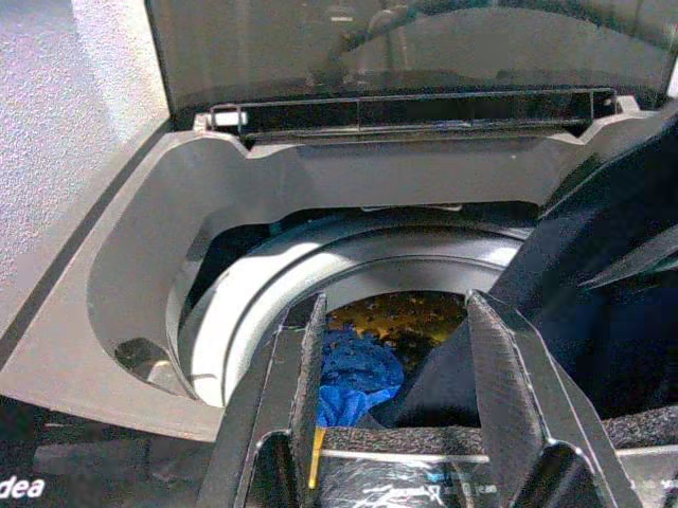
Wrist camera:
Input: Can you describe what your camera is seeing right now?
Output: I see an open top-loading washing machine with some fabric in its drum, dark fabric draped over the right side, and my gripper fingers in front.
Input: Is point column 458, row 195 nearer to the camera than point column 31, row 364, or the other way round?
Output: point column 31, row 364
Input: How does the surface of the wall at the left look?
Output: It has a rough, bumpy texture.
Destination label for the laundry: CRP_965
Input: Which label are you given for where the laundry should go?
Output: CRP_965
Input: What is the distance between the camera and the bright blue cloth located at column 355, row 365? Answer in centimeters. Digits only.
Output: 62.5
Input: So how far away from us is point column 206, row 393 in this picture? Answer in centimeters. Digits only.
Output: 31.2
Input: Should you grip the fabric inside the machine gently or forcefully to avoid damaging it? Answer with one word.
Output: Gently
